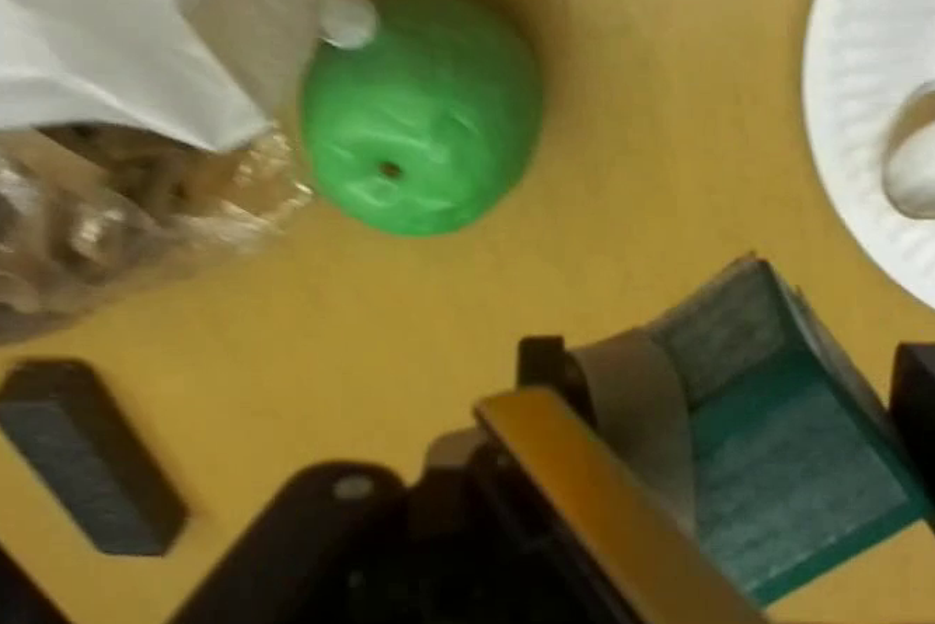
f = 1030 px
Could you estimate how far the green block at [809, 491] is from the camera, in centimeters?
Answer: 14.6
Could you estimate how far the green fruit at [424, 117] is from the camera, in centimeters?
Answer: 32.0
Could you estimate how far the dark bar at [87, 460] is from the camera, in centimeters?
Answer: 55.6
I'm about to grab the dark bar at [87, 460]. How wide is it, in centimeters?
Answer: 6.1
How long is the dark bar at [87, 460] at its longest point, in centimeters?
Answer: 13.8
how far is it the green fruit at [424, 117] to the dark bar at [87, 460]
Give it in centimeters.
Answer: 35.1
